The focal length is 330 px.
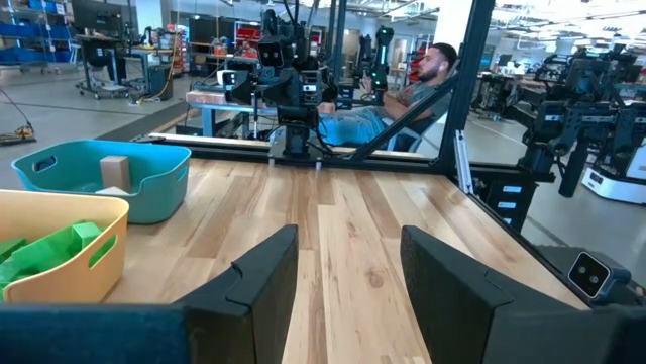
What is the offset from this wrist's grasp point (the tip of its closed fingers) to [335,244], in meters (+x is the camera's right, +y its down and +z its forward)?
(0.004, 0.065, 0.355)

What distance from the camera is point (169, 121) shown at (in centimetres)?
368.2

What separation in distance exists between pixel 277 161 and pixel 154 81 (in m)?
4.198

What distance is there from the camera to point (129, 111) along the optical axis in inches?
154.22

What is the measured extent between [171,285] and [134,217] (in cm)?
15.4

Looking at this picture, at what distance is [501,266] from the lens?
44.7 cm

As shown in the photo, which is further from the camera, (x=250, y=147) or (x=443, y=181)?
(x=250, y=147)

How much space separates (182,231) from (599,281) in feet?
1.737

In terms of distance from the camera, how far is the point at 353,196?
24.67 inches

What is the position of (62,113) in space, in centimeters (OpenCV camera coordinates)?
(-294.9, -79.8, 361.8)

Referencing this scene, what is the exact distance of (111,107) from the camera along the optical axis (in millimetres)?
4044

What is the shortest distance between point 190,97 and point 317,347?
1697 mm

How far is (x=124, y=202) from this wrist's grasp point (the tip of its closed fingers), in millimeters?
330

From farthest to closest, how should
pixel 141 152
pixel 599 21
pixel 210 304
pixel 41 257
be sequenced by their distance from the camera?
pixel 599 21 → pixel 141 152 → pixel 41 257 → pixel 210 304

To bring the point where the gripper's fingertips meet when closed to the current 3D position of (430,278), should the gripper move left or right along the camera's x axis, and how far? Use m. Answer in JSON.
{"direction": "right", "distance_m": 0.017}

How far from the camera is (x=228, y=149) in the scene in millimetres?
800

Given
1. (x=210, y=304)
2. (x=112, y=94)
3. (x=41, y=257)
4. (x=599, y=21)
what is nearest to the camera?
(x=210, y=304)

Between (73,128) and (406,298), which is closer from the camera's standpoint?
(406,298)

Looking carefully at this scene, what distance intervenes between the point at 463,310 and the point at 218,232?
43.5 centimetres

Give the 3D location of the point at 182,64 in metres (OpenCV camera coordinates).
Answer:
(-1.846, -1.555, 4.184)

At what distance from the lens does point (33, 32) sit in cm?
403.5

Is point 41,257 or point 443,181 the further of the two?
point 443,181

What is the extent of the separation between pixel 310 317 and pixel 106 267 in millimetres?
206

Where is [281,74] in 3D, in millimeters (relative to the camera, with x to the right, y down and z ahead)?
(-78, -195, 576)

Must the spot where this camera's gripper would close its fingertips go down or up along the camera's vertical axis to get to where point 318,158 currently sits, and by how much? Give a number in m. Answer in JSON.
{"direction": "up", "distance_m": 0.081}

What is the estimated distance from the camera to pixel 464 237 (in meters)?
0.515

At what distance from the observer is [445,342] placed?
0.077 m
